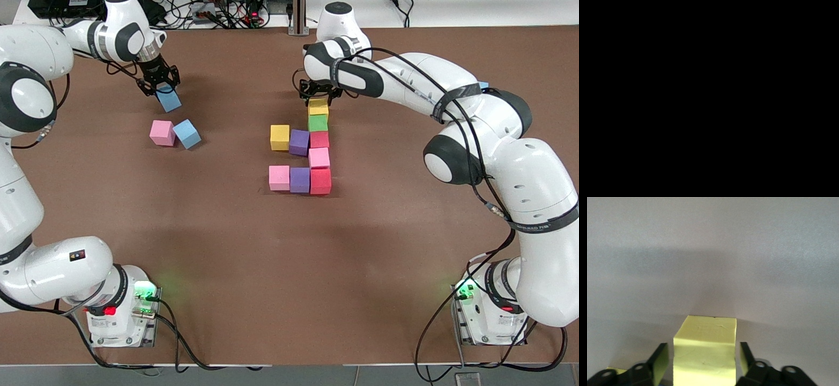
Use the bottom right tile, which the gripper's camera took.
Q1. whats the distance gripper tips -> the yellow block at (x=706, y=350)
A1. Distance is 2.9 cm.

